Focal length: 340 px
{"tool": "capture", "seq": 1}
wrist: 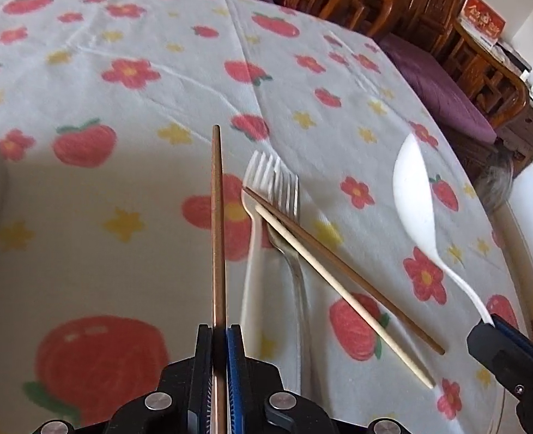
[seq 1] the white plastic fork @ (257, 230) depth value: 22.3 centimeters
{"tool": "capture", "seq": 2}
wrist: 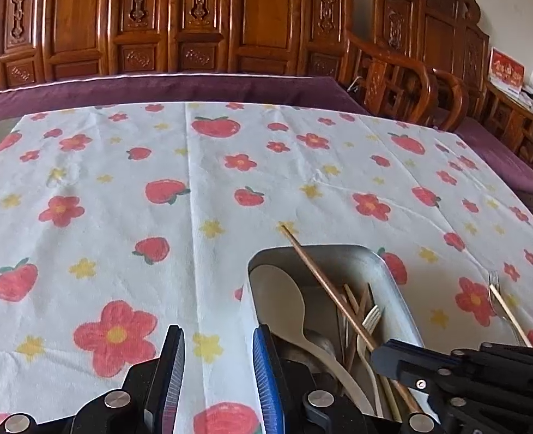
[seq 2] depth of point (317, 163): 48.6 centimeters
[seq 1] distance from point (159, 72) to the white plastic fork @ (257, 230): 19.4 centimeters
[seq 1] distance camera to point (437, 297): 26.6 centimeters
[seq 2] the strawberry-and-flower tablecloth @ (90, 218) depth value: 32.8 centimeters
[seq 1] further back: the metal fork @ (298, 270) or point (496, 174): point (496, 174)
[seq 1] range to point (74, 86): 25.0 centimeters
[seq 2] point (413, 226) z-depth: 41.5 centimeters
